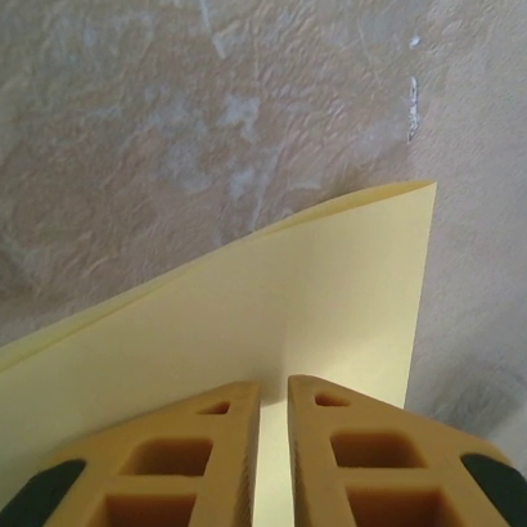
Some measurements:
The gap from the gripper tips to the yellow paper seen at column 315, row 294 is around 2 centimetres.
